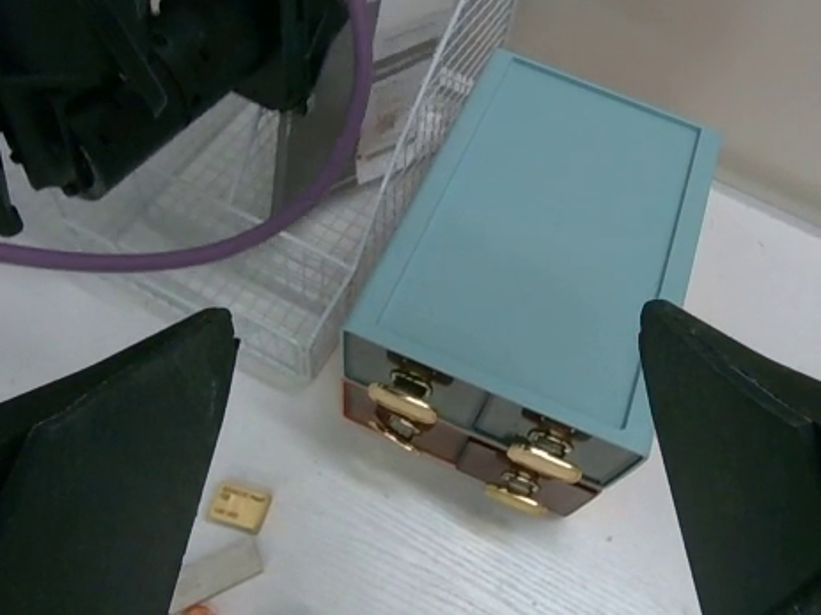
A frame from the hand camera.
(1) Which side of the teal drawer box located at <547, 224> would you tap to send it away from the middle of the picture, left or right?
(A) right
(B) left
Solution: B
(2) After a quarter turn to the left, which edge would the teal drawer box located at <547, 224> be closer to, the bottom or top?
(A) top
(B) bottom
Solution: A
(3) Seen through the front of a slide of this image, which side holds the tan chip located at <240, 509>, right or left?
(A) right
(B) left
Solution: B
